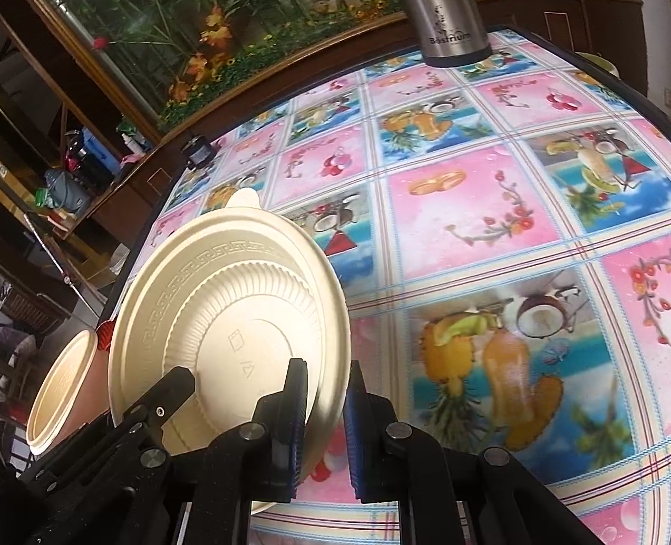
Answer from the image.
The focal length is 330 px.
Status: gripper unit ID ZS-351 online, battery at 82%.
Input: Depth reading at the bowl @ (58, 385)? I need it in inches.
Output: about 10.1 inches
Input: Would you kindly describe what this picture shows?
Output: A black gripper is positioned at a cream-coloured bowl above a table covered with a colourful fruit-and-beach patterned cloth.
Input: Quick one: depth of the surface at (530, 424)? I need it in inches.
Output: about 5.2 inches
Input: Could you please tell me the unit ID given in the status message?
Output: The unit ID is ZS-351.
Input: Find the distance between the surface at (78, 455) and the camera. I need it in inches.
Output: about 4.6 inches
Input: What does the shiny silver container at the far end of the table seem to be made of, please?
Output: Metal, probably stainless steel
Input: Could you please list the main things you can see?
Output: I can see pale bowls, a patterned tablecloth, a metallic container, a black gripper and a planted display behind glass.
